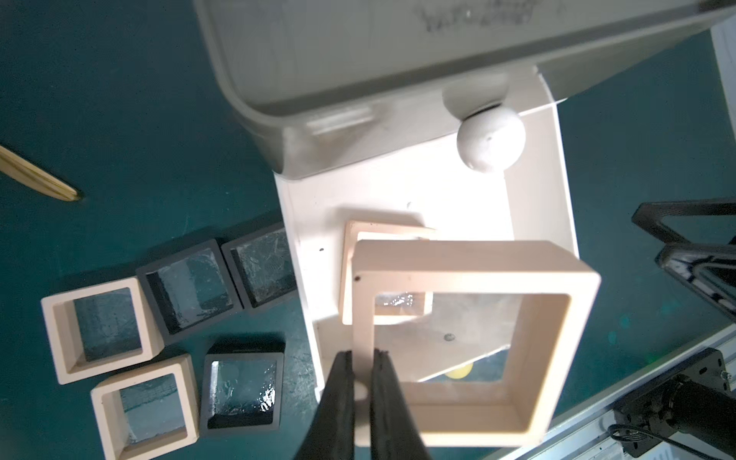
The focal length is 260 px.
The surface at (480, 436) lies at roughly 0.09 m from the camera.
Between the beige brooch box @ (457, 262) and the surface at (378, 186), the object deeper in the scene is the surface at (378, 186).
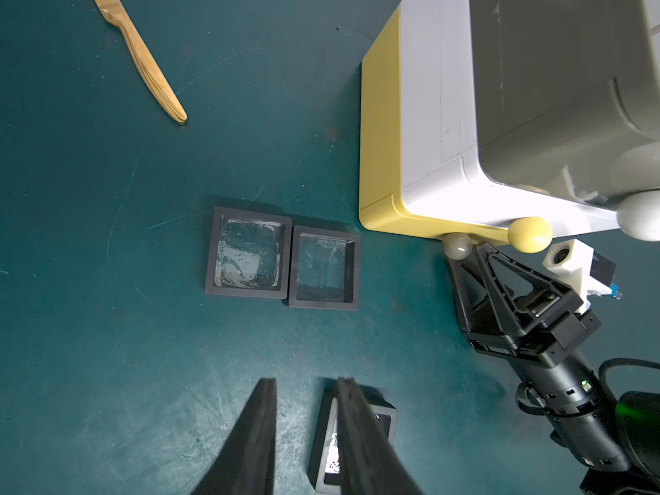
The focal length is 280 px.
The surface at (533, 59) lies at roughly 0.14 m from the camera.
Between the surface at (393, 75) and the surface at (168, 423), the object deeper in the scene is the surface at (393, 75).
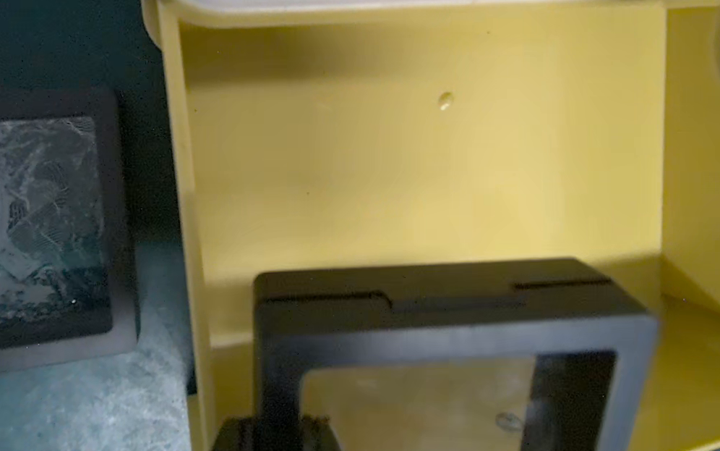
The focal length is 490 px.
The yellow drawer @ (420, 145) lies at roughly 0.17 m from the camera.
Between the surface at (226, 240) and the surface at (530, 289), the object deeper in the scene is the surface at (226, 240).
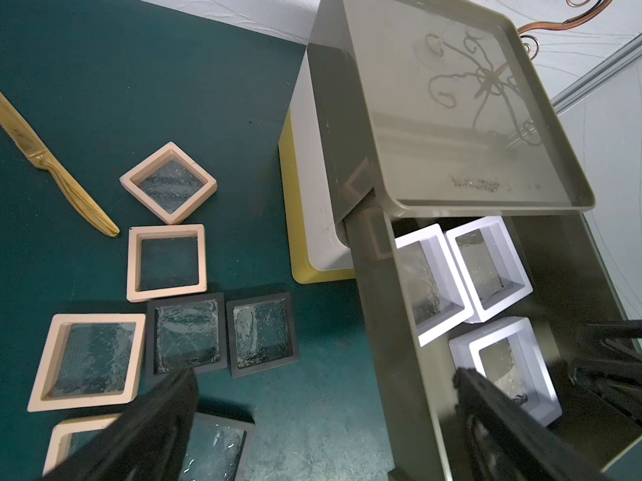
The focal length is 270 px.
The wooden knife @ (45, 154) lies at roughly 0.28 m from the camera.
Between the surface at (366, 31) and the surface at (232, 26), the object deeper in the scene is the surface at (232, 26).
